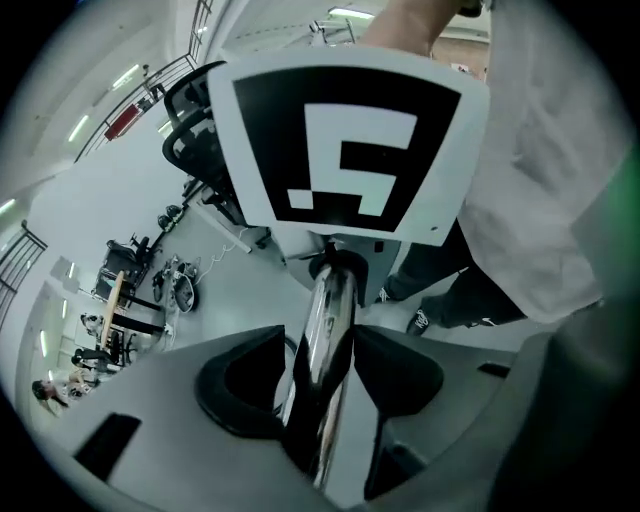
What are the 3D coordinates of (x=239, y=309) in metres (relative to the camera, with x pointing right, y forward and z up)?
(-0.686, 1.157, -0.490)

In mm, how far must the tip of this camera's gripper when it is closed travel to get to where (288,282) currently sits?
1083

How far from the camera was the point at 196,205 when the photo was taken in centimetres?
89.4

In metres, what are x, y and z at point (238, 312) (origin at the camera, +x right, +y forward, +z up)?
(-0.691, 1.144, -0.513)

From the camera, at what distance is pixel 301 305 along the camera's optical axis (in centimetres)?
102.5

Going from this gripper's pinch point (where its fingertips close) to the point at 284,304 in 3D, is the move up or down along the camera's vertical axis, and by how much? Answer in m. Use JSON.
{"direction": "down", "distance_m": 0.333}

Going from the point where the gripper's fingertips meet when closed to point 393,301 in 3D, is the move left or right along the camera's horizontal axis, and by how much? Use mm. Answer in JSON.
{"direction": "right", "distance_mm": 449}

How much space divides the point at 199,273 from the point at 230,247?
55.7 centimetres

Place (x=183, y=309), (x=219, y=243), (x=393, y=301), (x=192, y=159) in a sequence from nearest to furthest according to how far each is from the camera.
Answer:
(x=192, y=159), (x=393, y=301), (x=183, y=309), (x=219, y=243)

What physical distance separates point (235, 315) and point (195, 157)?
1.18m

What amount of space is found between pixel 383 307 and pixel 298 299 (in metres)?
0.58

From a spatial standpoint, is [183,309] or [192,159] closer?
[192,159]

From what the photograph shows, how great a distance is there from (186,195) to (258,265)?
32.21 inches

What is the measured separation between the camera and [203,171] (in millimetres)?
517

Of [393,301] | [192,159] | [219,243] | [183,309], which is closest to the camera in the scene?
[192,159]

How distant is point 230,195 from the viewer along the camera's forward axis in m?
0.70

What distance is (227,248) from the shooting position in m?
1.60

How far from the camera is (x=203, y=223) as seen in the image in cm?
217.2

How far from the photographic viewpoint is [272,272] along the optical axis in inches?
48.83

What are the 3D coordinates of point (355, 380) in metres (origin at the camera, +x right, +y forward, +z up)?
(0.204, 0.704, -0.740)

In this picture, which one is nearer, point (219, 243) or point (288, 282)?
point (288, 282)

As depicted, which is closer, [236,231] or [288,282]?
[288,282]

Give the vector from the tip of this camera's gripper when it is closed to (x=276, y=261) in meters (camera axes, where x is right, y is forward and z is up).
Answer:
(-0.386, 1.175, -0.027)

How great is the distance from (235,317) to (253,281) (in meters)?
0.35

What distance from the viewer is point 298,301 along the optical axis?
1047mm

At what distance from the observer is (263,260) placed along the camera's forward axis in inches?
52.51

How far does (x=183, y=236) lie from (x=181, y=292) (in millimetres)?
1494
